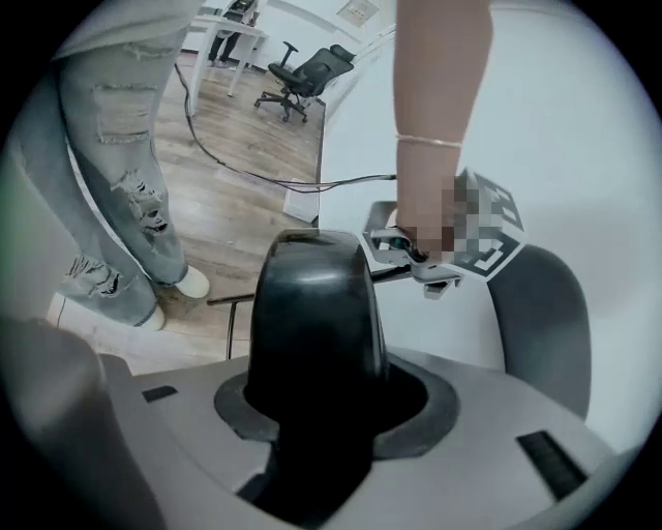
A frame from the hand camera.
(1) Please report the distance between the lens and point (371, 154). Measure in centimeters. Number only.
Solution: 62.9
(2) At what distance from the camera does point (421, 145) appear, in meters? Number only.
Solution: 0.098
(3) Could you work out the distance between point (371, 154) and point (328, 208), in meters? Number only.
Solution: 0.346
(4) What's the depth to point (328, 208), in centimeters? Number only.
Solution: 81.2
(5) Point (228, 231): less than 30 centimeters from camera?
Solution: No.
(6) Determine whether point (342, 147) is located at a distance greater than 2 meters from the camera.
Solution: No.
